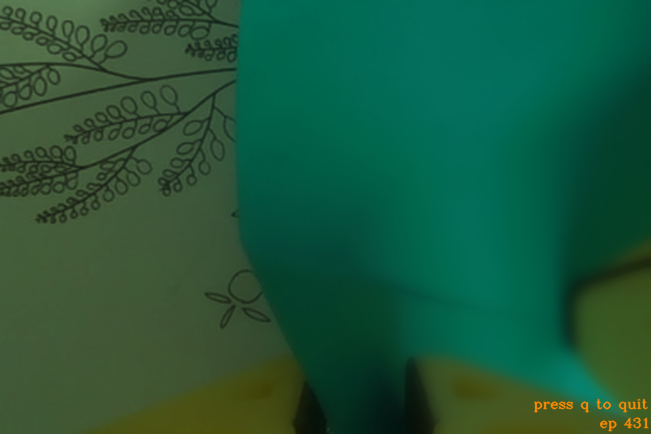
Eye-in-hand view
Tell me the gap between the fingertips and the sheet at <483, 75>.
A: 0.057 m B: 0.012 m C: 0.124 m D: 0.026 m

A

